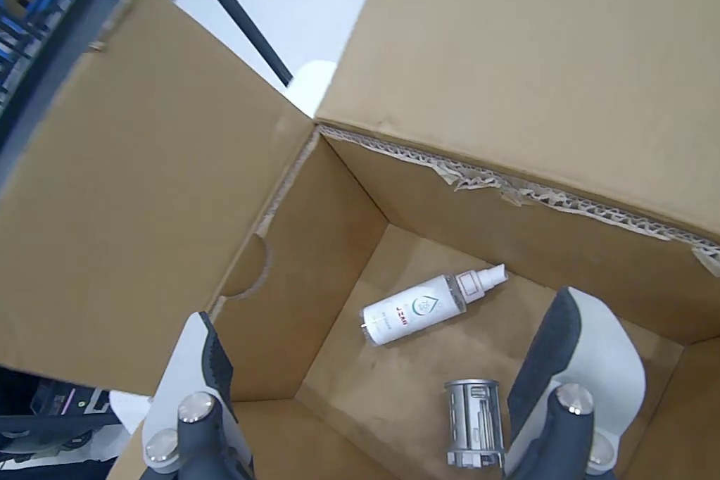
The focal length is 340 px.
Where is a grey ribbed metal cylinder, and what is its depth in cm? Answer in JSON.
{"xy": [476, 424], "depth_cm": 25.5}
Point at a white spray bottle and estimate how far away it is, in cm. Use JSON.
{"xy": [434, 305], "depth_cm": 30.1}
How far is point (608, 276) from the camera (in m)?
0.221
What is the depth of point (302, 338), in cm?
32.8
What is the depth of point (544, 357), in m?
0.091
